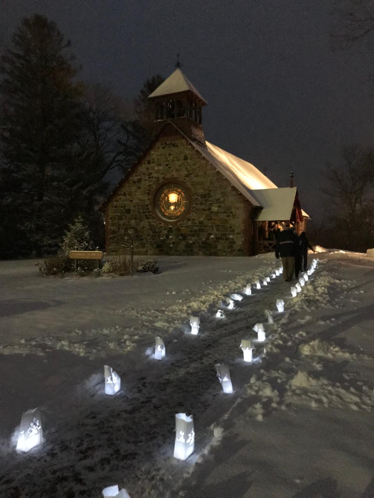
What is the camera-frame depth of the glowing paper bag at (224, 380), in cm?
369.1
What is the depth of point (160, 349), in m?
4.76
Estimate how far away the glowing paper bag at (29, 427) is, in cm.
291.0
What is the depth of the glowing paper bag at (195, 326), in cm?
585.5
